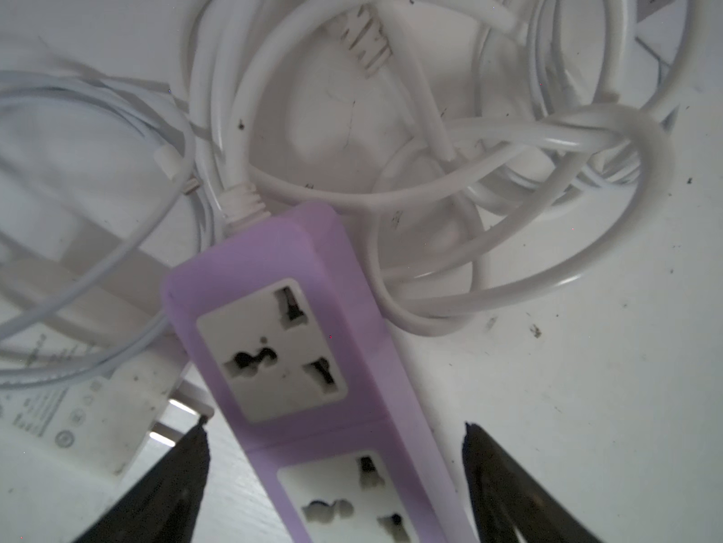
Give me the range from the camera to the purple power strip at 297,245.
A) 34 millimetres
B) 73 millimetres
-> B
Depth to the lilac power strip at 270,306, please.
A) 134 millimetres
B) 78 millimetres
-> B
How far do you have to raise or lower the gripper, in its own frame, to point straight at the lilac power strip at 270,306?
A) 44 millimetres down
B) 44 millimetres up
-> B
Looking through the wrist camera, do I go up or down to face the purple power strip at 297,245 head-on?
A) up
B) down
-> A
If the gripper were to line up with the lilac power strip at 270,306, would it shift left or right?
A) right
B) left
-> B
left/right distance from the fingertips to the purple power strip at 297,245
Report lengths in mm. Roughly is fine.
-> 9 millimetres to the left.
